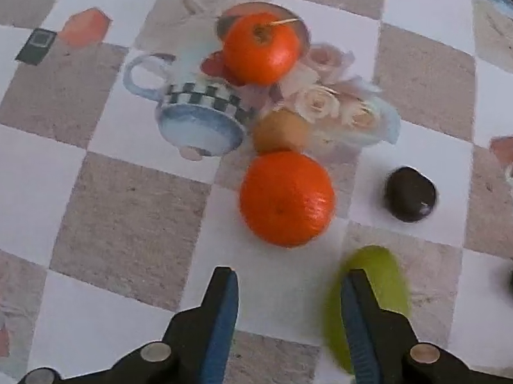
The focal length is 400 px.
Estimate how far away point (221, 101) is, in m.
0.196
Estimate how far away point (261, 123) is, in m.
0.176
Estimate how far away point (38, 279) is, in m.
0.157
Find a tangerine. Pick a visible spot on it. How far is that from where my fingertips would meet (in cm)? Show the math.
Where the fingertips would meet: at (284, 277), depth ~ 13.1 cm
Tangerine: at (286, 193), depth ~ 15.3 cm
Ahead = object depth - fingertip depth = 15.3 - 13.1 = 2.2 cm
Right of the fingertips ~ 0.1 cm
Down from the fingertips ~ -2.7 cm
Distance = sqrt(ahead**2 + right**2 + down**2) = sqrt(2.2**2 + 0.1**2 + (-2.7)**2) = 3.5 cm
